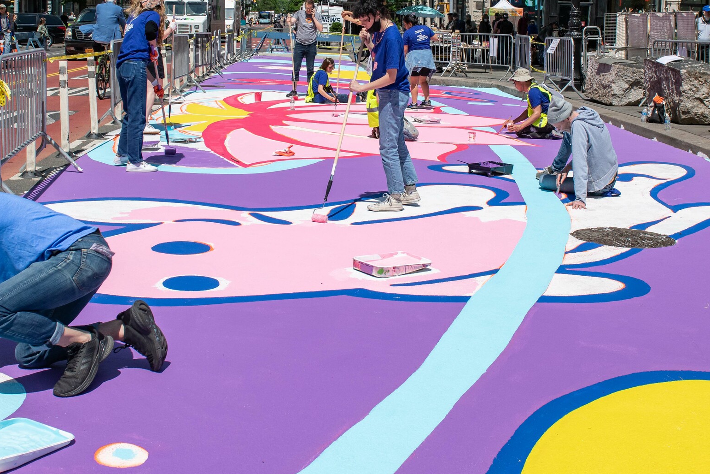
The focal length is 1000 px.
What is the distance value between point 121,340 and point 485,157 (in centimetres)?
843

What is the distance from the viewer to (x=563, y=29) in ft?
123

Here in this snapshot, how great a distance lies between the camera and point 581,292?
6.87 meters

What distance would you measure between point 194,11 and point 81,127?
1326 inches

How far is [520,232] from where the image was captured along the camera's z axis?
871 centimetres

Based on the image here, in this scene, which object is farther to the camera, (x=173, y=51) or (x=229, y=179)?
(x=173, y=51)

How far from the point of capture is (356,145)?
1399cm

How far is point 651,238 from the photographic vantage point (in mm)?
8508

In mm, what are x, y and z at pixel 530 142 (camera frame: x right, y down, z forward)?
(2643, -1425, 14943)

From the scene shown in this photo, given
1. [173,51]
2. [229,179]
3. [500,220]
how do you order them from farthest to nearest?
[173,51]
[229,179]
[500,220]

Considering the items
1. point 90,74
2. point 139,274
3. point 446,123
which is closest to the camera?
point 139,274

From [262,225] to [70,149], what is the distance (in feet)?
16.3

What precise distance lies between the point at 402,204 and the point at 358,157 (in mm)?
3477

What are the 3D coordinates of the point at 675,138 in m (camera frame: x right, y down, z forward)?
(4.74, -1.46, 14.64)

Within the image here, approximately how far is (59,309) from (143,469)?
115 centimetres

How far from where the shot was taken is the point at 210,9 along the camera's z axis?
165 feet

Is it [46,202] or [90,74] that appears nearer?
[46,202]

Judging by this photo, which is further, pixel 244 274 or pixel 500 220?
pixel 500 220

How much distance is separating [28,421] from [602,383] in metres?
2.80

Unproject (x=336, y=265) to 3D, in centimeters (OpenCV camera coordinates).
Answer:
(-13, 21, 750)

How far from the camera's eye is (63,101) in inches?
460

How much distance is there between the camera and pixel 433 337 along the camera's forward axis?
5.90m

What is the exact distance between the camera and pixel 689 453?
4.42m
